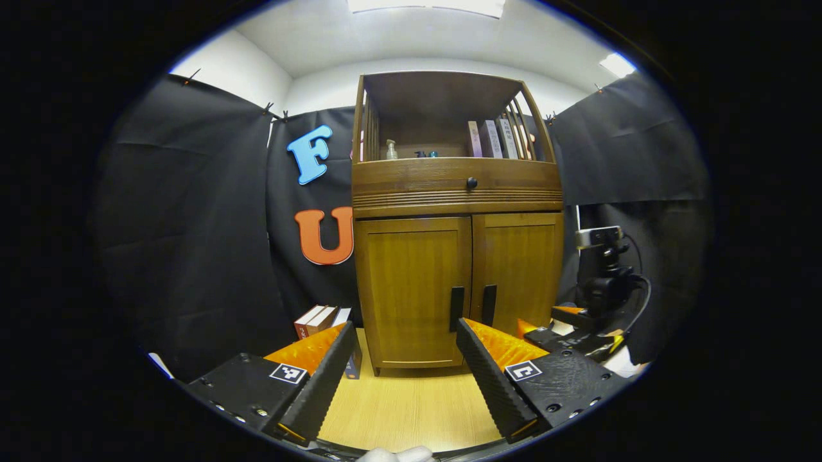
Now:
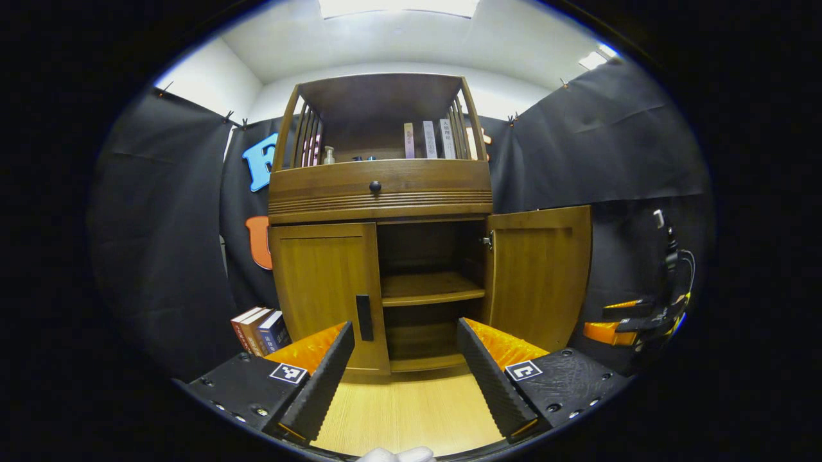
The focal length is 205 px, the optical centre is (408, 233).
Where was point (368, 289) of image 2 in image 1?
[460, 283]
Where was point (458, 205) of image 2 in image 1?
[538, 202]
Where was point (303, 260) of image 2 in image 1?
[394, 255]
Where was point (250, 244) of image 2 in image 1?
[299, 240]
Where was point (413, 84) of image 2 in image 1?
[477, 84]
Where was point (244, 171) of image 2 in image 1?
[290, 164]
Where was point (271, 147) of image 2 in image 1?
[319, 140]
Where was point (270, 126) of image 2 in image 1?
[315, 119]
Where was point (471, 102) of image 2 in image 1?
[534, 105]
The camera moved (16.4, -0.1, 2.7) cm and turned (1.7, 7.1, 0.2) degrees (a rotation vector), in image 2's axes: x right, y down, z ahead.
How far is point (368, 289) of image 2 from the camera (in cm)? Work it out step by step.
In image 1: (460, 283)
Lens distortion: too large to triangulate
Depth by eye ≈ 47.1 cm
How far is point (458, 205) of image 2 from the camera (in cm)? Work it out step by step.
In image 1: (538, 202)
Lens distortion: too large to triangulate
Depth by eye ≈ 47.3 cm
